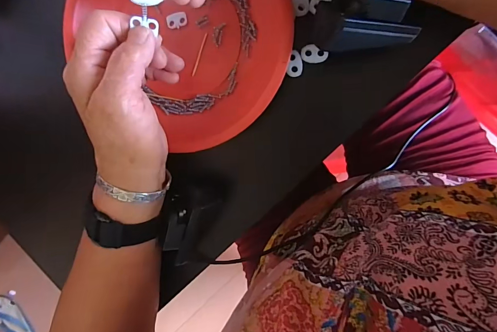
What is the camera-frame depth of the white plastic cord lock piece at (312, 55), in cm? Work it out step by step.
Edges: (299, 54), (328, 54)
Actual span across the view ≈ 2.4 cm
Span in the image = 328 − 299 = 29 px
Focal length ≈ 330 px
Depth = focal length × actual span / span in the image = 330 × 2.4 / 29 = 27.3 cm
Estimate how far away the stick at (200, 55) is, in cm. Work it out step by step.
Edges: (206, 33), (192, 77)
Actual span across the view ≈ 4.1 cm
Span in the image = √((206 − 192)² + (77 − 33)²) = 46 px
Depth = focal length × actual span / span in the image = 330 × 4.1 / 46 = 29.4 cm
